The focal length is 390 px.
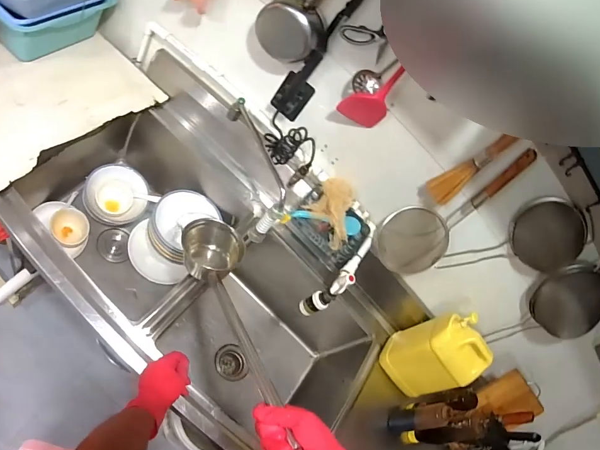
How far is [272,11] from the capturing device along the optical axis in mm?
760

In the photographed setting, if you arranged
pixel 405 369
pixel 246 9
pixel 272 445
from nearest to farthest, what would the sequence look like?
pixel 272 445 < pixel 246 9 < pixel 405 369

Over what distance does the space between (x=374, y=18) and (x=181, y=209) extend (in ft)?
2.253

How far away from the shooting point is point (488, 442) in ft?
3.369

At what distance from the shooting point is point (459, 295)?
114.2 cm

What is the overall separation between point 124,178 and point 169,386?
65.3cm

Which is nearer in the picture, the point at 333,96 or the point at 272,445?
the point at 272,445

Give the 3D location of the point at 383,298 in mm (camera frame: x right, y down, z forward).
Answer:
(249, 209, 1099)

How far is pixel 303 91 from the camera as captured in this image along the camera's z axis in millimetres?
883

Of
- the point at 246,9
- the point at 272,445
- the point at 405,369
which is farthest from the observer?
the point at 405,369

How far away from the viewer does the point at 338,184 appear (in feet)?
3.133

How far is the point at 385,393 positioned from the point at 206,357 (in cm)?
53.4

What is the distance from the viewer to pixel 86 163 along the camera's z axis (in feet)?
3.437

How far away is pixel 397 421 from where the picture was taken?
39.14 inches

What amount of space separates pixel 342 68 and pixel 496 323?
0.849 m

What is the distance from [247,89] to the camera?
37.71 inches

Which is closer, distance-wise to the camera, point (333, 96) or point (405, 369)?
point (333, 96)

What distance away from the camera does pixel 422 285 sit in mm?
1157

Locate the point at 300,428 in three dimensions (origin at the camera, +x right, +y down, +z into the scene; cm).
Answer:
(0.9, 23.7, 40.9)

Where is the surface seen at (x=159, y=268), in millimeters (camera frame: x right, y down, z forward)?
(-404, 127, 1064)

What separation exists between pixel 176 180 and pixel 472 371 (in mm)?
1014

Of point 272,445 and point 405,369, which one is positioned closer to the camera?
point 272,445

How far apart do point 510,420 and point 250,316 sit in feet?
2.842
